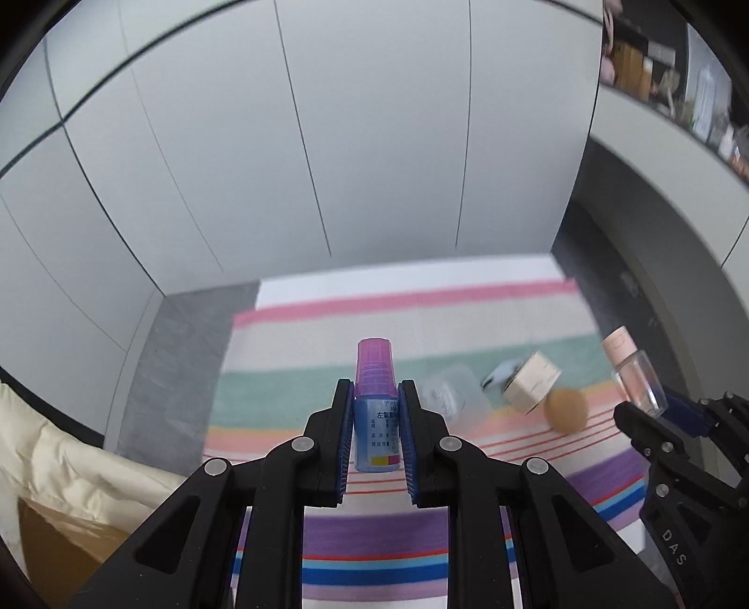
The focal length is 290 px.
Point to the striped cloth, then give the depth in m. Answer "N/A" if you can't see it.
x=422, y=323, 0.408 m
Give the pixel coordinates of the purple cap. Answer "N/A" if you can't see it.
x=376, y=368
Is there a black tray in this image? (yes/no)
no
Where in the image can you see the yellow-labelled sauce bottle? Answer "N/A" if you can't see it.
N/A
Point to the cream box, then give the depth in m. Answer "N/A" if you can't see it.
x=532, y=382, 0.286 m
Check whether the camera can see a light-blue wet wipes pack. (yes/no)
no
